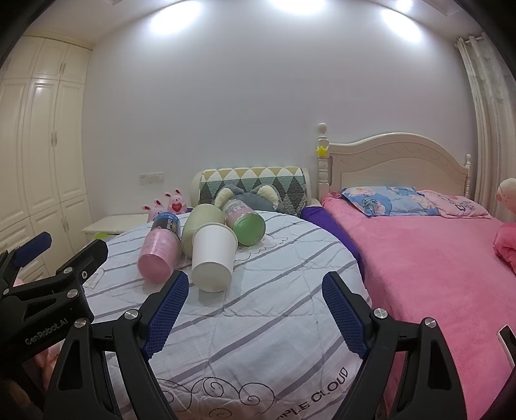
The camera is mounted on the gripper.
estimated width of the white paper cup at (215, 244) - 5.6 centimeters
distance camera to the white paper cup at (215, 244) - 26.3 centimeters
